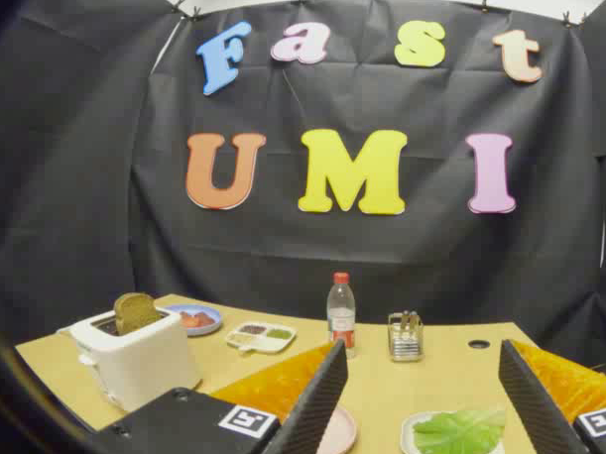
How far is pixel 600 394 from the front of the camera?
58 millimetres

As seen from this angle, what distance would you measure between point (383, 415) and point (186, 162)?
1103mm

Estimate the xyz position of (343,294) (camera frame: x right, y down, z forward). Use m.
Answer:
(0.079, 0.164, 0.663)

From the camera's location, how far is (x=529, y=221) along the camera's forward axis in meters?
0.86

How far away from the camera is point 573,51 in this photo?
713 mm

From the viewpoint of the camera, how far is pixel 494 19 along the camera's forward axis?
2.748 feet

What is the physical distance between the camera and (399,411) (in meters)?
0.44

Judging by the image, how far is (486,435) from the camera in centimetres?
30.6

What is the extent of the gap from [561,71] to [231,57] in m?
1.32

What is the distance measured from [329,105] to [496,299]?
37.83 inches

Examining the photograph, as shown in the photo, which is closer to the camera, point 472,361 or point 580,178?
point 472,361

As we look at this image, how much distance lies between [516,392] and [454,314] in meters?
0.98

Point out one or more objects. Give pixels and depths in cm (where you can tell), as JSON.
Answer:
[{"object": "metal holder", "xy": [406, 335], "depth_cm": 65.0}, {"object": "blue plate", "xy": [199, 319], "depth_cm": 83.0}, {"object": "small divided dish", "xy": [261, 336], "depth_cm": 77.3}, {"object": "clear bottle", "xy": [340, 312]}, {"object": "small white tray", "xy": [411, 448]}, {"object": "white toaster", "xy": [133, 355]}]

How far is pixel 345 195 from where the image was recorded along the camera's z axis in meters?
1.02

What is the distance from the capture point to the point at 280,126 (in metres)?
1.08

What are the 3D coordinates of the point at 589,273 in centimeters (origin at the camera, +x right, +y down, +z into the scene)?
(92.6, 21.2, 74.0)

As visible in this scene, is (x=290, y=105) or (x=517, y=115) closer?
(x=517, y=115)

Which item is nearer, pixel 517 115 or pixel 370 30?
pixel 517 115
